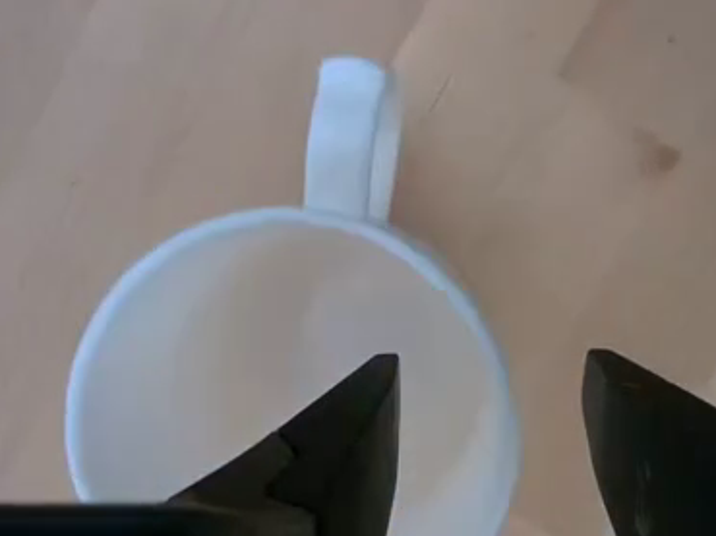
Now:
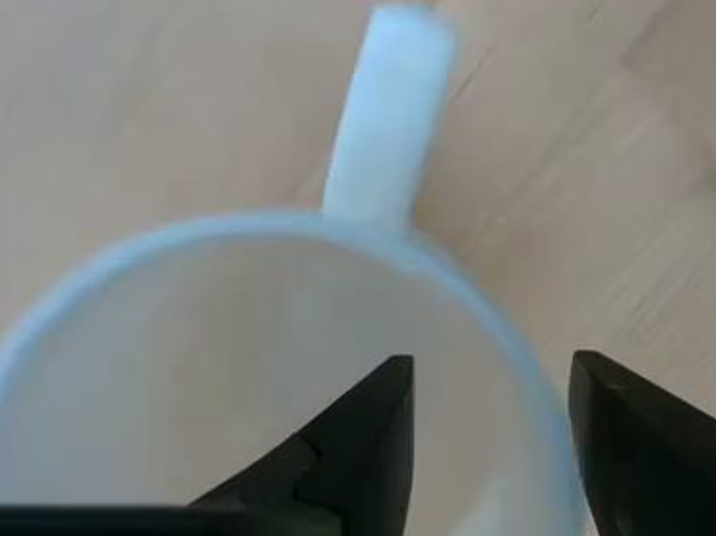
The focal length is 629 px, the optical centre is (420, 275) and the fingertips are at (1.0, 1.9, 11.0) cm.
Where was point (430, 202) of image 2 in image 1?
[417, 201]
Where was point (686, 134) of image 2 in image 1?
[623, 126]
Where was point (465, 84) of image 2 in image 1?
[434, 102]
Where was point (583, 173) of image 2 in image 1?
[540, 166]
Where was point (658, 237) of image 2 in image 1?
[612, 214]
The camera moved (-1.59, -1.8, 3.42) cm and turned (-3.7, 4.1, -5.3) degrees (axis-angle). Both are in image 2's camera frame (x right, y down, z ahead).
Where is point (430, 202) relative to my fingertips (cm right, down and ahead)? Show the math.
Match in image 1: (417, 201)
Lens distortion: small
With the camera's turn undone = (417, 201) rotated by (3.7, -4.1, 5.3) degrees = (381, 157)
Disparity in x = 381 - 430 = -49 px
Pixels from centre = 381 - 420 = -39 px
Depth = (focal length * move right - pixels from centre * move ahead) / disparity = (629 * (-1.59) - (-39) * 3.42) / (-49) = (-1000.11 - (-133.38)) / (-49) = -866.73 / (-49) = 17.7 cm
Right of the camera = (x - centre x) * depth / focal length = (430 - 420) * 17.7 / 629 = 0.3 cm
Down from the camera = (y - centre y) * depth / focal length = (202 - 275) * 17.7 / 629 = -2.1 cm
From the fingertips = (right, down, depth) - fingertips = (0.3, -2.1, 17.7) - (1.0, 1.9, 11.0) = (-0.7, -4.0, 6.7) cm
Between the fingers? no
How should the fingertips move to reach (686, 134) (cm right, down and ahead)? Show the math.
Match in image 1: (623, 126)
Lens distortion: small
With the camera's turn undone = (623, 126) rotated by (3.7, -4.1, 5.3) degrees = (592, 103)
Disparity in x = 592 - 686 = -94 px
Pixels from centre = 592 - 420 = 172 px
Depth = (focal length * move right - pixels from centre * move ahead) / disparity = (629 * (-1.59) - 172 * 3.42) / (-94) = (-1000.11 - 588.24) / (-94) = -1588.35 / (-94) = 16.9 cm
Right of the camera = (x - centre x) * depth / focal length = (686 - 420) * 16.9 / 629 = 7.1 cm
Down from the camera = (y - centre y) * depth / focal length = (134 - 275) * 16.9 / 629 = -3.8 cm
From the fingertips = (right, down, depth) - fingertips = (7.1, -3.8, 16.9) - (1.0, 1.9, 11.0) = (6.1, -5.7, 5.9) cm
Between the fingers? no
